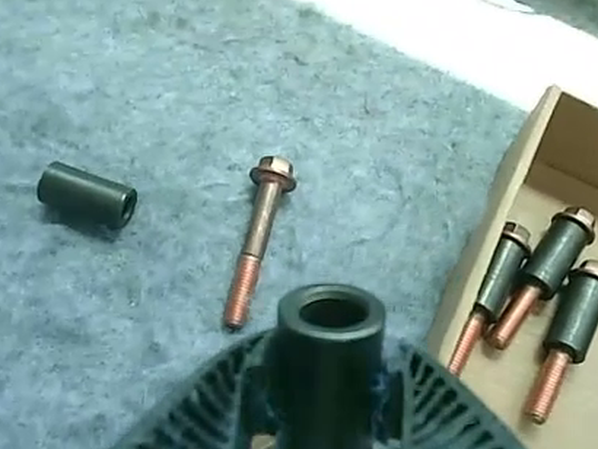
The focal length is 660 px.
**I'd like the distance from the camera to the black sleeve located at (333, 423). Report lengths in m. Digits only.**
0.111

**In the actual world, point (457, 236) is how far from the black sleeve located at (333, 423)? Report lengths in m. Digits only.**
0.199

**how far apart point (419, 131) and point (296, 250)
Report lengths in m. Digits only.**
0.089

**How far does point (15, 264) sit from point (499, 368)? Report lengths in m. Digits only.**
0.202

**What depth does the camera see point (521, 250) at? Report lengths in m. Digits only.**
0.277

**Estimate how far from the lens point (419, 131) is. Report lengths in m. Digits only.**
0.320

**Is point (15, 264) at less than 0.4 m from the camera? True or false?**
True.

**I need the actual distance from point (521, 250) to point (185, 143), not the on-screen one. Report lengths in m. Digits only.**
0.158

